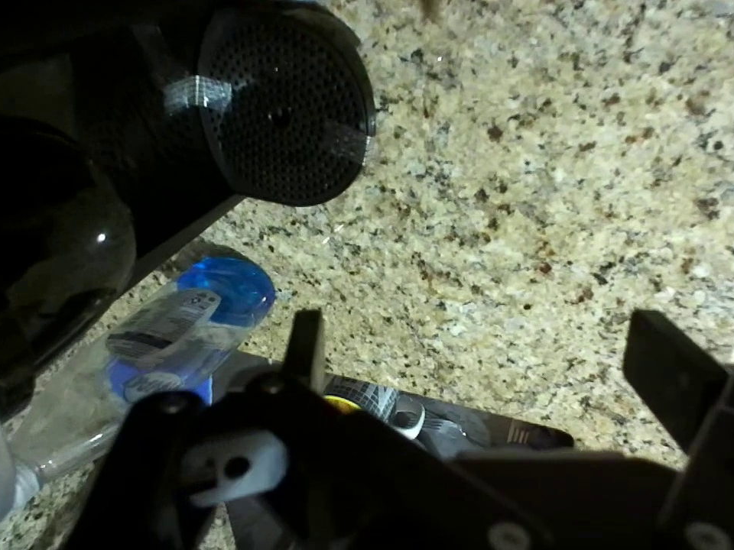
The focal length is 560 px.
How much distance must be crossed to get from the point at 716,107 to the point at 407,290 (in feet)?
0.76

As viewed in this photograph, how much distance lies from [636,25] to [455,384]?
28.3 centimetres

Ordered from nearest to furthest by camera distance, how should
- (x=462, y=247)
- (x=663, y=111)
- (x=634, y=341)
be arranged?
(x=634, y=341) → (x=663, y=111) → (x=462, y=247)

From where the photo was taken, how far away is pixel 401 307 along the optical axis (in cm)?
44.2

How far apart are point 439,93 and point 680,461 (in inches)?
12.45

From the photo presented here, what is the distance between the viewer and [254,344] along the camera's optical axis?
52.8 cm

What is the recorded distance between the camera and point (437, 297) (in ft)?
1.40

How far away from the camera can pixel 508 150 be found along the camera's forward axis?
13.81 inches

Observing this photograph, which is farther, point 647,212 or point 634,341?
point 647,212

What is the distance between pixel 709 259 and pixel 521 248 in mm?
111

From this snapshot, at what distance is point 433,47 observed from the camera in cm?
33.8

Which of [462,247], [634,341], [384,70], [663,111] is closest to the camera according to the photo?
[634,341]

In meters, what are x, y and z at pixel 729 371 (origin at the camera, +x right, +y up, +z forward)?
(0.083, -0.022, 0.127)

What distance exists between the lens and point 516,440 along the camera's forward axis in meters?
0.63

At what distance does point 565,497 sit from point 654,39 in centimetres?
28.5

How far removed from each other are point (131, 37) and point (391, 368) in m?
0.31

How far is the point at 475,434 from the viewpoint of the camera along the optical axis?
0.69m

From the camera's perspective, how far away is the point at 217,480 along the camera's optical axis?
0.367ft

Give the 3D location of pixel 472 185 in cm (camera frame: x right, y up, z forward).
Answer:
(7.0, 6.0, 37.1)

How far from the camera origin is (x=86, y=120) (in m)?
0.28

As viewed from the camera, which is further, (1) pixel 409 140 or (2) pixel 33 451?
(1) pixel 409 140

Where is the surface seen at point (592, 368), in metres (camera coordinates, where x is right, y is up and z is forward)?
(0.162, -0.067, 0.401)

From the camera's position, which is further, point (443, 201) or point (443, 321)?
point (443, 321)
